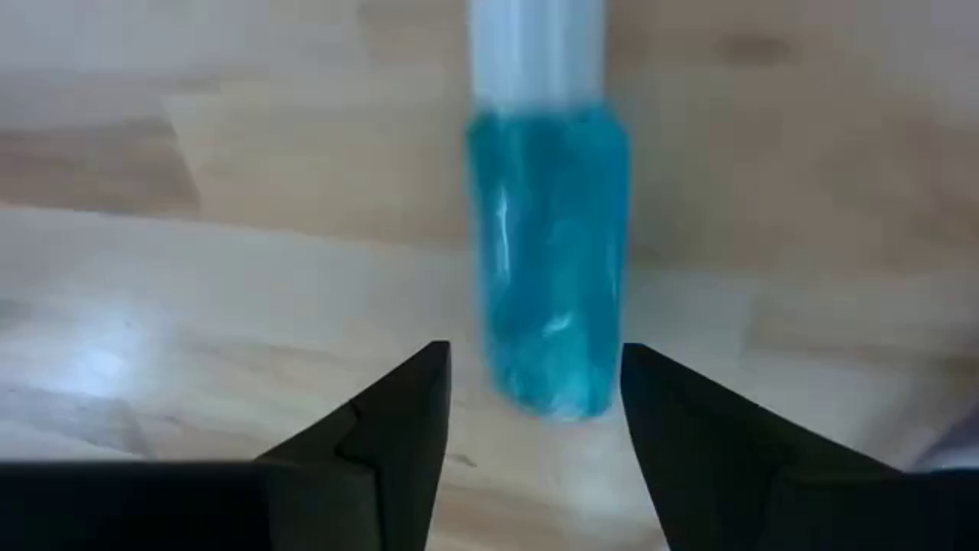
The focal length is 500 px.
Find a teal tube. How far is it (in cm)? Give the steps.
Position in the image: (546, 251)
Edge pixels: (474, 209), (629, 209)
Span in the image = 629 - 474 = 155 px
Actual span ≈ 3.1 cm
Distance = focal length · actual span / span in the image = 500 · 3.1 / 155 = 10.0 cm
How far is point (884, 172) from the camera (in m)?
0.09
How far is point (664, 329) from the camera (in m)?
0.12
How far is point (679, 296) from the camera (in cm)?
11.6
